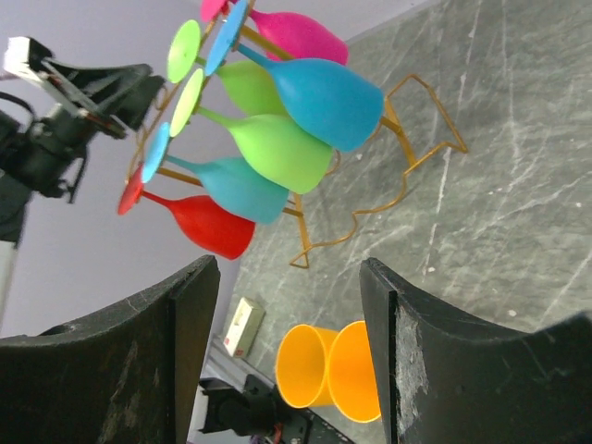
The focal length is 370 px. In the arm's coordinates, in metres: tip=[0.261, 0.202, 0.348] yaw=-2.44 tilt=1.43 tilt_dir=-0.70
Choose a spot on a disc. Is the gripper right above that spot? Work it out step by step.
Disc: at (183, 51)
Where the gripper would land: (572, 340)
Gap right in the picture ~ -0.204 m
Gap up in the picture ~ 0.316 m
Picture right, in the arm's axes = (cos(yaw), sin(yaw)) = (cos(-2.44), sin(-2.44)) = (-0.764, -0.645)
Picture up, in the arm's axes = (-sin(yaw), cos(yaw)) = (0.645, -0.764)
Move = gap right * picture right + gap up * picture up = -0.204 * (-0.764, -0.645) + 0.316 * (0.645, -0.764) = (0.360, -0.110) m
Target = tip + move = (0.261, 0.202) + (0.360, -0.110) = (0.621, 0.092) m
Length of the move = sqrt(0.360**2 + (-0.110)**2) = 0.376 m
Lined up (within 0.02 m)? 0.376 >= 0.02, so no
